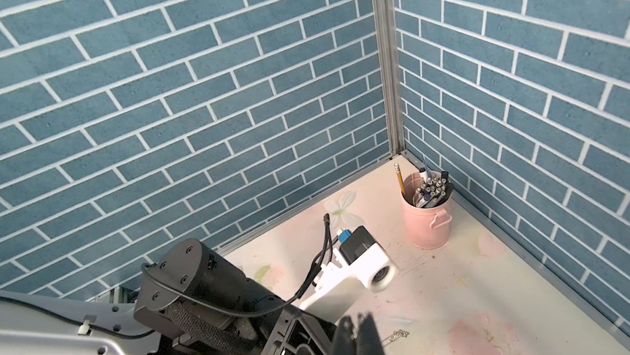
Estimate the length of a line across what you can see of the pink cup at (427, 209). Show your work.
Real span: about 8.0 cm
Edge pixels: (403, 212), (448, 208)
Span in the image = sqrt((448 - 403)^2 + (212 - 208)^2) = 45 px
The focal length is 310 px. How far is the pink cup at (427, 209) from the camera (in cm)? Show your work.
Depth = focal length * real span / span in the image = 310 * 8.0 / 45 = 55.1 cm
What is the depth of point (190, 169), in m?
0.62
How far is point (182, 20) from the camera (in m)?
0.50
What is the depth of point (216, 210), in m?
0.70
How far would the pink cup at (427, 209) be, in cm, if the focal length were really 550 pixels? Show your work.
Depth = focal length * real span / span in the image = 550 * 8.0 / 45 = 97.8 cm
